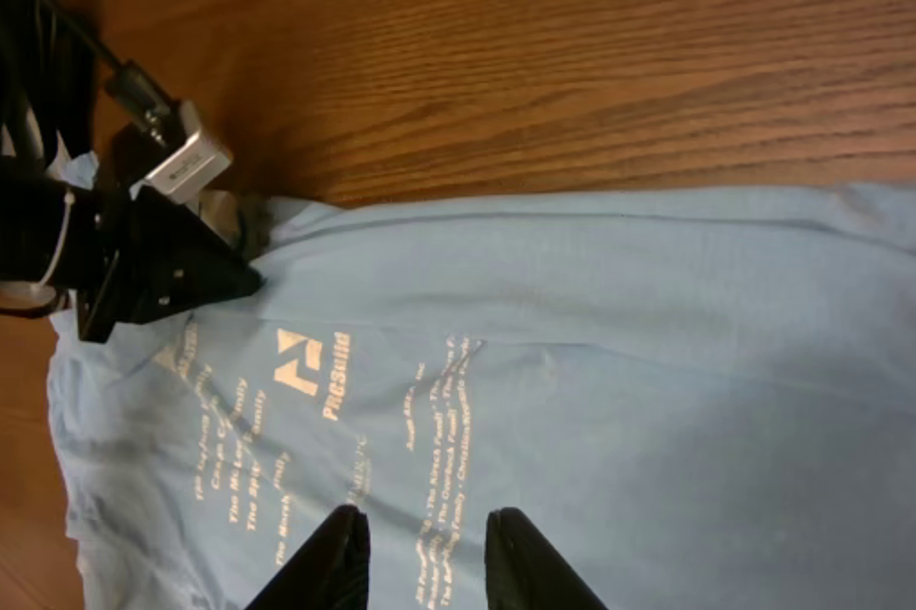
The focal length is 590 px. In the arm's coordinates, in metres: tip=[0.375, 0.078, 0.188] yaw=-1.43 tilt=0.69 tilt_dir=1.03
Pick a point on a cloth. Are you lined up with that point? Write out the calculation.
Cloth: pixel (689, 370)
Spot straight below the gripper: (664, 397)
Gap right in the image ≈ 0.010 m
Gap up in the image ≈ 0.012 m
Image right, in the arm's axes = (cos(yaw), sin(yaw)) = (cos(-1.43), sin(-1.43)) = (0.140, -0.990)
Image up, in the arm's axes = (-sin(yaw), cos(yaw)) = (0.990, 0.140)
Move = gap right · image right + gap up · image up = 0.010 · (0.140, -0.990) + 0.012 · (0.990, 0.140) = (0.013, -0.008) m
New position = tip + move = (0.375, 0.078) + (0.013, -0.008) = (0.388, 0.070) m
Distance to move = √(0.013² + (-0.008)²) = 0.015 m
Lined up (within 0.02 m)? 0.015 < 0.02, so yes
